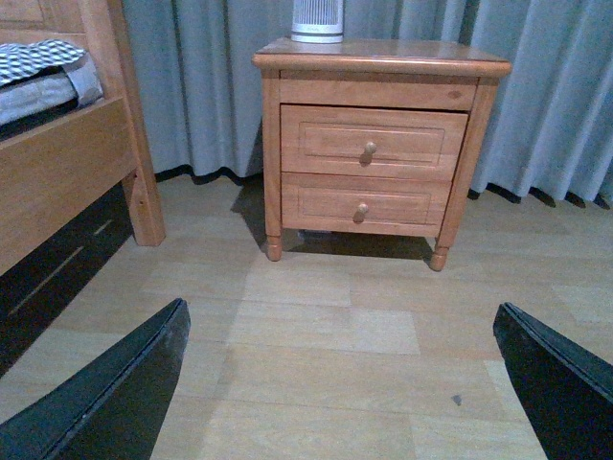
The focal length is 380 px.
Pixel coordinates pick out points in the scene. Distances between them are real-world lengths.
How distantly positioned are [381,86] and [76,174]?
0.569 metres

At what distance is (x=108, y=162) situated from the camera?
0.753m

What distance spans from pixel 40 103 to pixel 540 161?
4.321ft

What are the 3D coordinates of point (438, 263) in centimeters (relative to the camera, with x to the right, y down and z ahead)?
(31.6, 6.6, 91.4)

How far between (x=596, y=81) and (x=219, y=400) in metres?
1.209

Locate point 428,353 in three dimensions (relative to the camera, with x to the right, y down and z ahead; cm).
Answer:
(23.0, 22.1, 71.7)

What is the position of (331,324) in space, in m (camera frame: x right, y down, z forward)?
(0.052, 0.180, 0.778)

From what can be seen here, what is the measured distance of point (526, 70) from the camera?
1.040 m

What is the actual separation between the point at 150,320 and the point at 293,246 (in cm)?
93.2

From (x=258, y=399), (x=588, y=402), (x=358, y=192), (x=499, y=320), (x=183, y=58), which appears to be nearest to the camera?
(x=588, y=402)

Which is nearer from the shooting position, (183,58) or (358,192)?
(358,192)

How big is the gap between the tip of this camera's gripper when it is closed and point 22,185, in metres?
0.628

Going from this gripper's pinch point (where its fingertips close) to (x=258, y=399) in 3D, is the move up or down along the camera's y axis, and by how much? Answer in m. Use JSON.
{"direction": "down", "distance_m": 0.248}

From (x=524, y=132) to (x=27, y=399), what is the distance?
135.3 centimetres

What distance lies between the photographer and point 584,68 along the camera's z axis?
101.8 cm

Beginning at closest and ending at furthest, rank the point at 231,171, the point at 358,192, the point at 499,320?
the point at 499,320 < the point at 358,192 < the point at 231,171

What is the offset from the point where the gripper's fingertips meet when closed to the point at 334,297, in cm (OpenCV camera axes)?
(5.4, 11.6, 74.8)

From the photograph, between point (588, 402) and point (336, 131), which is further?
point (336, 131)

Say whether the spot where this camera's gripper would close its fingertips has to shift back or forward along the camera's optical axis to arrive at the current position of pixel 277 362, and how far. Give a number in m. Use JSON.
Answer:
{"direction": "forward", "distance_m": 0.590}

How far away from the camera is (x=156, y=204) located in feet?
3.102

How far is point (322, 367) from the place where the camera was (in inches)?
26.95

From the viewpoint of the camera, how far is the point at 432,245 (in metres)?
1.039

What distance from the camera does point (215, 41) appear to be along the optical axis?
1.041m

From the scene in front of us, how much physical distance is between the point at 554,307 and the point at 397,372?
1.388 ft

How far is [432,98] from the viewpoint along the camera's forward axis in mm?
713

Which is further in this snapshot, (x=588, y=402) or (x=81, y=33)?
(x=81, y=33)

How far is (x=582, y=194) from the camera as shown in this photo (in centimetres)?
120.7
